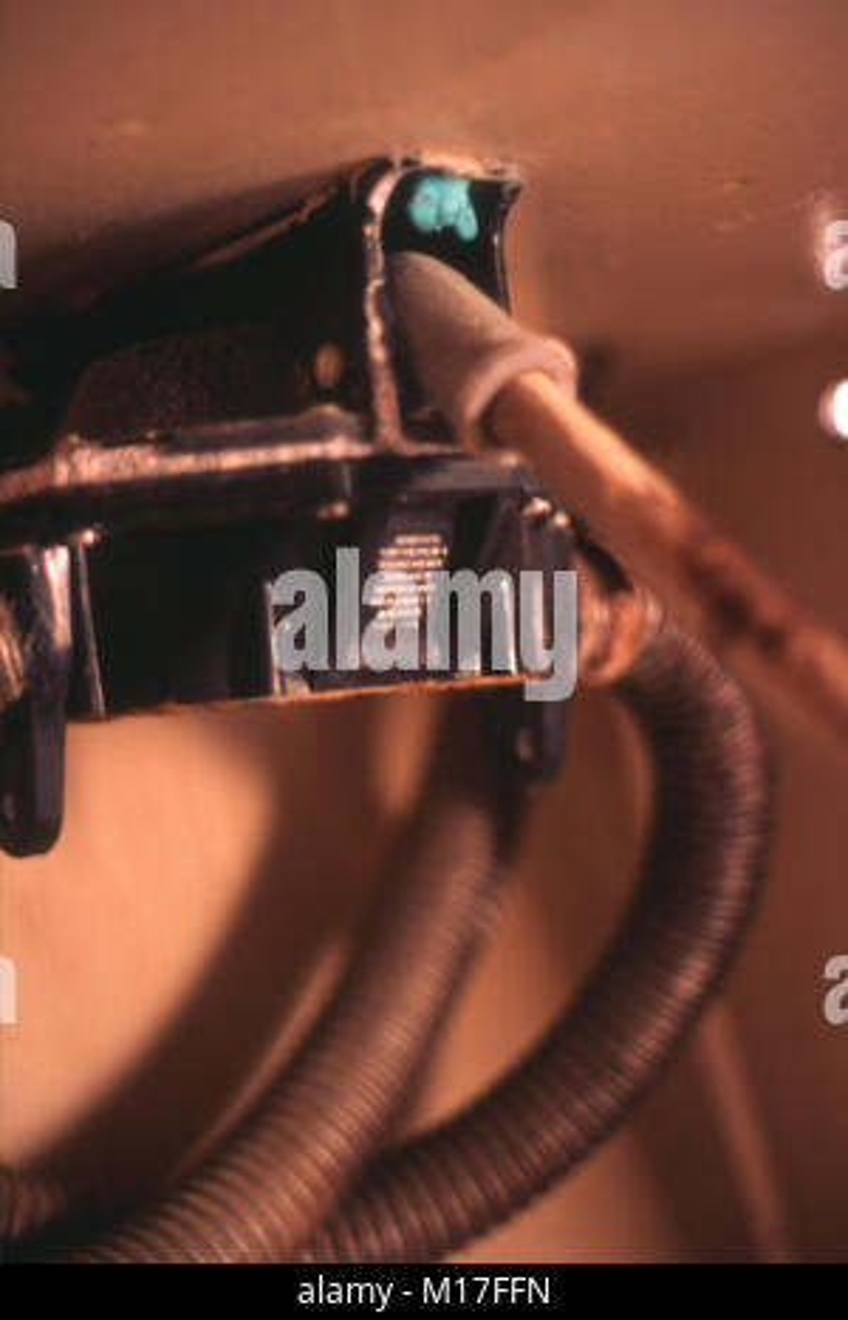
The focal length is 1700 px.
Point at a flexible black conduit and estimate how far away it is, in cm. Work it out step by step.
Location: (611, 999)
Opposite edges: (431, 1259), (753, 716)
Span in the image = √((753 - 431)² + (1259 - 716)²) = 631 px
True span ≈ 15.0 cm
Distance = focal length × true span / span in the image = 1700 × 15.0 / 631 = 40.4 cm
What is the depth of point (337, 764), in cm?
43.0
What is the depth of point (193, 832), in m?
0.399
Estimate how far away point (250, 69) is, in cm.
25.8
